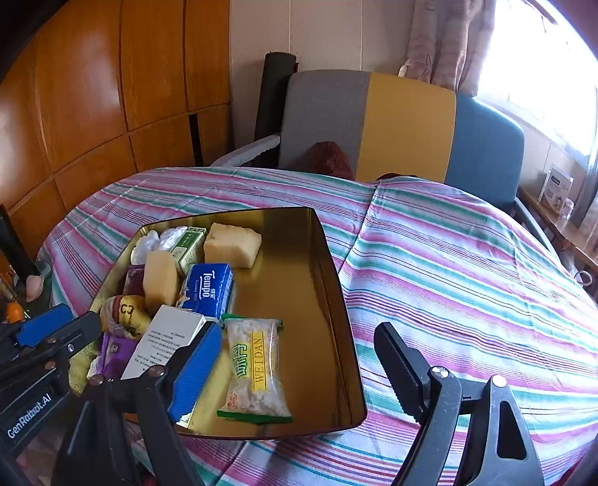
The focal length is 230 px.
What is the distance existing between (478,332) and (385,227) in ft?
0.751

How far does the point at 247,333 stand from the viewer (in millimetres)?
196

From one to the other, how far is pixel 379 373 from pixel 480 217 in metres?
0.395

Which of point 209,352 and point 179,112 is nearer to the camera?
point 209,352

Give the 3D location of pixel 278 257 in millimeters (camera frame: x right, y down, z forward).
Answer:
(-23, 5, 308)

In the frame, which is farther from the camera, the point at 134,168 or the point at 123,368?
the point at 134,168

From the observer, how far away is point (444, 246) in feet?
1.092

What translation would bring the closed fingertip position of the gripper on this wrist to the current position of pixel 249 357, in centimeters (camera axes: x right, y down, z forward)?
(-4.0, 5.0, 4.6)

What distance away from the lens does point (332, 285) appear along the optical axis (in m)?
0.233

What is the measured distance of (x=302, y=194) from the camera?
44.7 cm

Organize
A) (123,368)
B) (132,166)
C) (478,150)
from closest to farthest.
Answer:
(123,368) → (478,150) → (132,166)

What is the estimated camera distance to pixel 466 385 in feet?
0.193

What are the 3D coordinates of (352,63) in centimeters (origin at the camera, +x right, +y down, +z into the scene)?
(27.2, -92.4, 80.2)

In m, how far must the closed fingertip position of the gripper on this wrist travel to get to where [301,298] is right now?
0.128

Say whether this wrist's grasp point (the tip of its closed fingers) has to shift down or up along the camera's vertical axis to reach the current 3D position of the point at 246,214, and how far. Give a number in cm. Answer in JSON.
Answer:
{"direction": "up", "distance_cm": 9.4}

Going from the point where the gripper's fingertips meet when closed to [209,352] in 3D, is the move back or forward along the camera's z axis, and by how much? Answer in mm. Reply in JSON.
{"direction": "back", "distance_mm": 31}

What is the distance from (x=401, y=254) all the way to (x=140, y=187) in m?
0.665

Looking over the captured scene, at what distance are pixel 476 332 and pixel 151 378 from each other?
318mm

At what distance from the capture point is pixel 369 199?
17.16 inches

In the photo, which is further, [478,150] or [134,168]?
[134,168]

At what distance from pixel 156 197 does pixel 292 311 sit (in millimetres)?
448

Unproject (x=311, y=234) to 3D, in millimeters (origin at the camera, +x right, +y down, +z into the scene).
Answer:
(22, -28, 335)

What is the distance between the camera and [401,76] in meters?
0.734

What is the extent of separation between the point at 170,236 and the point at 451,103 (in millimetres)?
1005

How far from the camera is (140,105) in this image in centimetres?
68.4

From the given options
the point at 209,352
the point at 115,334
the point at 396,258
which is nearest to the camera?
the point at 209,352

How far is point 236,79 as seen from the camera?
1072 mm
